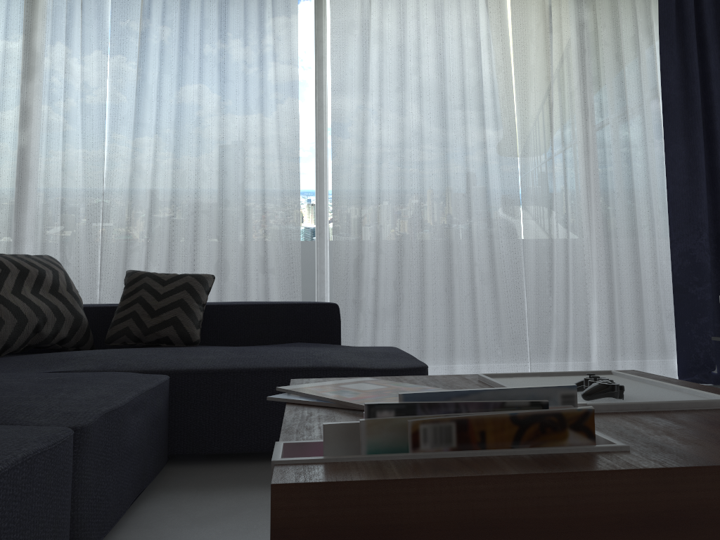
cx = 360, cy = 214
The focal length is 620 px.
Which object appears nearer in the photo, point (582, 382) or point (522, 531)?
point (522, 531)

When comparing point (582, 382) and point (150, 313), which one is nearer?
point (582, 382)

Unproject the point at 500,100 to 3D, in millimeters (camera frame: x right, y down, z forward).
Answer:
(853, -692, 3757)

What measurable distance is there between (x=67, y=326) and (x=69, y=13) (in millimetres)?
1978

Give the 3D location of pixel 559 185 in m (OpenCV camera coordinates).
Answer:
(1.19, -0.18, 3.72)

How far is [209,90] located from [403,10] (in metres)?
1.25

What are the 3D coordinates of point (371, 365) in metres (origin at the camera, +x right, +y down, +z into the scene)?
(0.04, 0.51, 2.09)

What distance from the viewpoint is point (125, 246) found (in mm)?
3444

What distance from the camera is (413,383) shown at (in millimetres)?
1282

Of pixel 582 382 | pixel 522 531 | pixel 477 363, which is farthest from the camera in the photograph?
pixel 477 363

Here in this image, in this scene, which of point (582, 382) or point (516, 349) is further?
point (516, 349)

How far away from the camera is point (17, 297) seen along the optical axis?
2.43 metres

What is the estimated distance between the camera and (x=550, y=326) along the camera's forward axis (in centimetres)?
355

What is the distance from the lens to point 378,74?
3692mm

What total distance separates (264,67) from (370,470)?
327cm

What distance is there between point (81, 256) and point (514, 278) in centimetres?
246

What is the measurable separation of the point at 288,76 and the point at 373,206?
0.92 metres

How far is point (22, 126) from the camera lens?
137 inches

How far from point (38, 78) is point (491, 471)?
12.2 feet

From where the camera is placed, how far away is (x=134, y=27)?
3685 mm

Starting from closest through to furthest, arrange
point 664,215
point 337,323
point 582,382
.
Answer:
point 582,382, point 337,323, point 664,215

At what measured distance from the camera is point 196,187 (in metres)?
3.55

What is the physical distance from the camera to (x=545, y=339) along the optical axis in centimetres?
355
